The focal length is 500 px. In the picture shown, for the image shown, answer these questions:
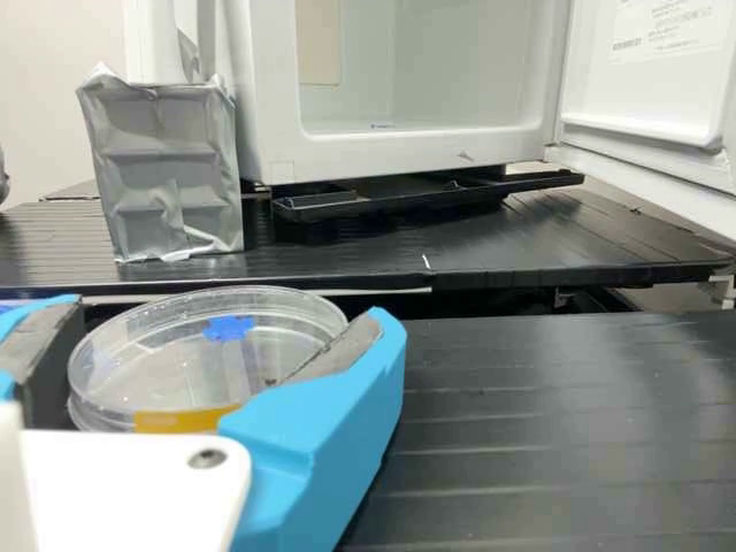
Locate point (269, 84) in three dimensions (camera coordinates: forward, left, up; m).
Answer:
(0.351, 0.072, 0.134)

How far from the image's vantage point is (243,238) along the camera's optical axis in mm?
355

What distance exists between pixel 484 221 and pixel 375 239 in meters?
0.100

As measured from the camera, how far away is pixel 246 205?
0.449m

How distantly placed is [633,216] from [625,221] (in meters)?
0.016

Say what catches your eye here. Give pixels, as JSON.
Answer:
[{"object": "petri dish", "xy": [208, 351]}]

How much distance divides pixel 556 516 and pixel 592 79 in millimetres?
407

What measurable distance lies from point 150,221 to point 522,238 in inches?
10.39

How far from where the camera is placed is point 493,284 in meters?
0.313

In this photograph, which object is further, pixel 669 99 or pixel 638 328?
pixel 669 99

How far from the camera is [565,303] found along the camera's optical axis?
1.062 ft

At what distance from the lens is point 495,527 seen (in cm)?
13.5

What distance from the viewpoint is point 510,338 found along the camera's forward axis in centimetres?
23.0

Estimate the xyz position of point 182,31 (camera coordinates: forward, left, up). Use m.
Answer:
(0.362, 0.136, 0.175)

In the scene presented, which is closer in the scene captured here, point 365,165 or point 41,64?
point 365,165

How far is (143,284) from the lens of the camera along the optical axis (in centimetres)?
31.2

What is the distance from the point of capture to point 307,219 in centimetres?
36.3

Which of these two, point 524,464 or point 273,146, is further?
point 273,146
